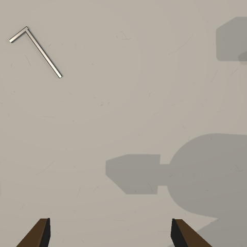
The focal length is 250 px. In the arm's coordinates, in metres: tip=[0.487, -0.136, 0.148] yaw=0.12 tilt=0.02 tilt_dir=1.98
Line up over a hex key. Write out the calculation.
Hex key: pixel (38, 47)
Spot straight below the gripper: (105, 163)
Offset right in the picture ≈ -0.059 m
Offset up in the picture ≈ 0.107 m
Picture right, in the arm's axes = (cos(yaw), sin(yaw)) = (cos(0.12), sin(0.12)) = (0.993, 0.120)
Picture up, in the arm's axes = (-sin(yaw), cos(yaw)) = (-0.120, 0.993)
Move = offset right × picture right + offset up × picture up = -0.059 × (0.993, 0.120) + 0.107 × (-0.120, 0.993) = (-0.071, 0.099) m
Goal = tip + move = (0.487, -0.136) + (-0.071, 0.099) = (0.416, -0.037) m
Distance to move = √((-0.071)² + 0.099²) = 0.122 m
Lined up already (within 0.02 m)? 0.122 ≥ 0.02, so no
